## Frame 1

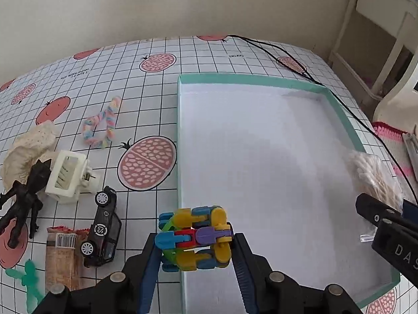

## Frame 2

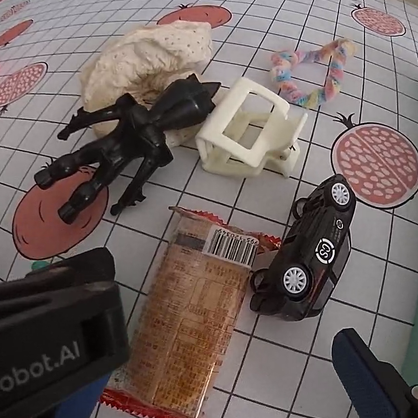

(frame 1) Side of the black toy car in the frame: left.
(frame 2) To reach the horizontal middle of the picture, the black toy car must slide left.
